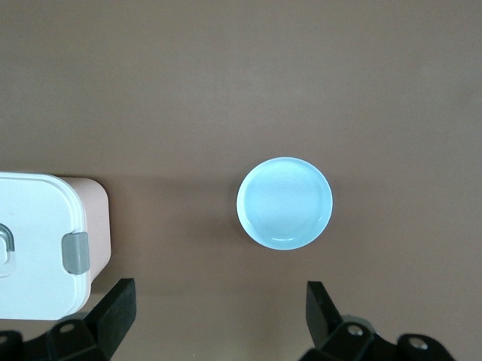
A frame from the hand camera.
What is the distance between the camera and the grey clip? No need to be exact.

44 centimeters

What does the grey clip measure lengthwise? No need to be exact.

7 centimeters

